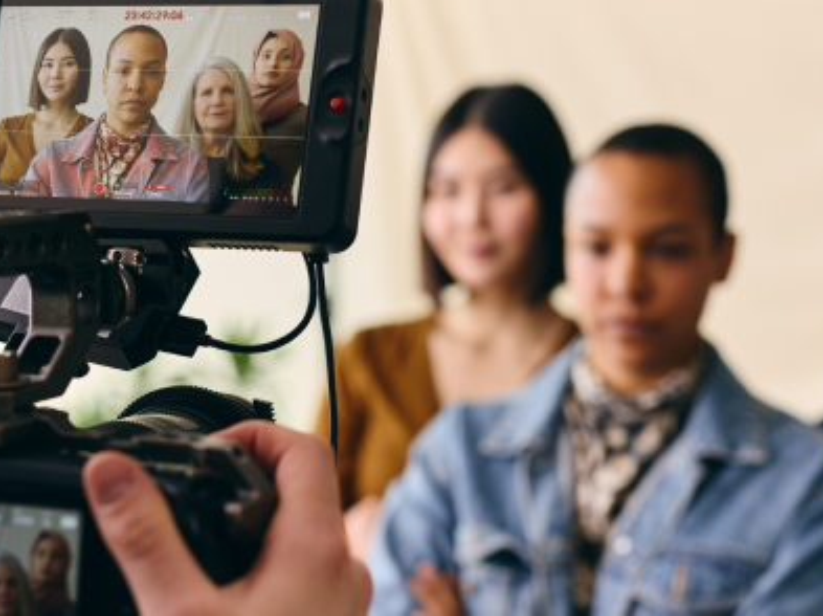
The image puts the camera monitor located at (168, 105) at a depth of forty-nine centimetres.
